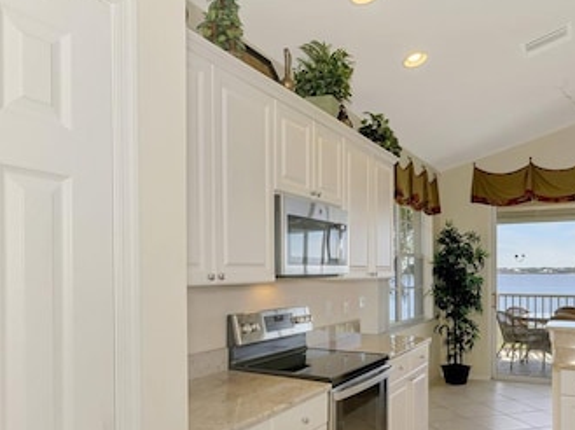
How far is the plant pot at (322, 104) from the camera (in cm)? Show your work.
Edge pixels: (304, 96), (337, 116)
Actual size ≈ 22.9 cm
Size in the image = √((337 - 304)² + (116 - 96)²) = 39 px
Focal length ≈ 520 px
Depth = focal length × actual size / size in the image = 520 × 22.9 / 39 = 305.3 cm
